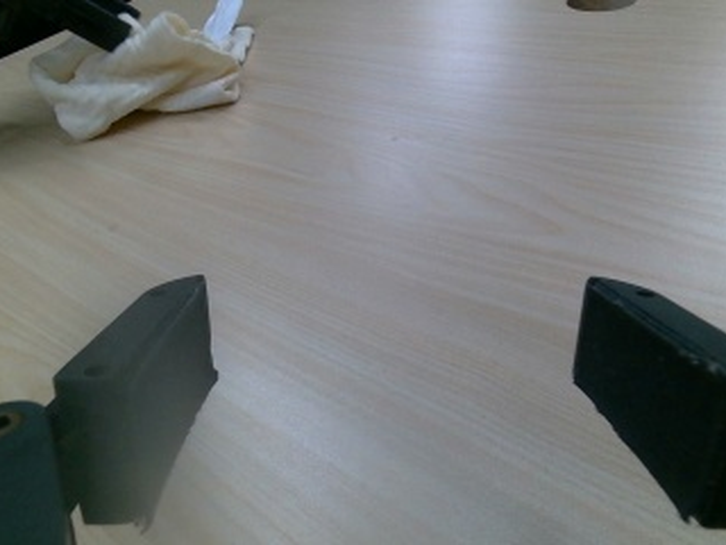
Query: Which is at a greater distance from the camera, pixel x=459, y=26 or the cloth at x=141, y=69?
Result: pixel x=459, y=26
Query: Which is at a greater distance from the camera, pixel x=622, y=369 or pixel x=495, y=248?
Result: pixel x=495, y=248
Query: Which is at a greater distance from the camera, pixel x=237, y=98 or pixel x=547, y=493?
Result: pixel x=237, y=98
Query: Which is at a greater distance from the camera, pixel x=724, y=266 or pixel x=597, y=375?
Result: pixel x=724, y=266
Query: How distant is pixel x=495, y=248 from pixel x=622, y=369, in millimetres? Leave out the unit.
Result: 125
